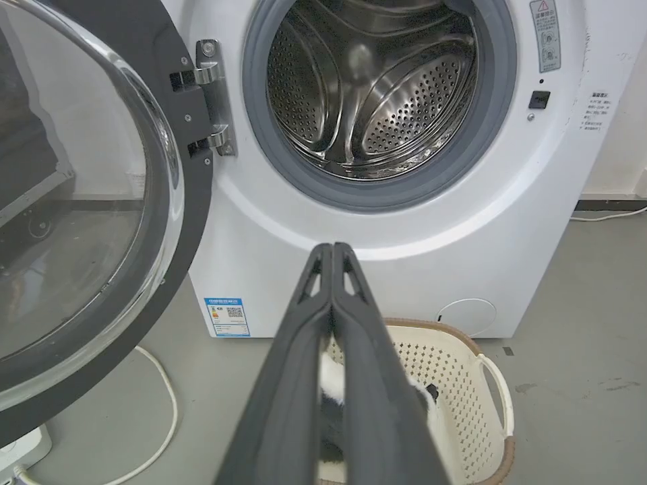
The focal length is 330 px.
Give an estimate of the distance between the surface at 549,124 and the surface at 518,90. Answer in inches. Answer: 2.6 inches.
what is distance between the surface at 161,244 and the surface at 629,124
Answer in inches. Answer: 48.9 inches.
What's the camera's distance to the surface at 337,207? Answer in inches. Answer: 19.8 inches.
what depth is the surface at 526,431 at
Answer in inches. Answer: 20.9 inches.
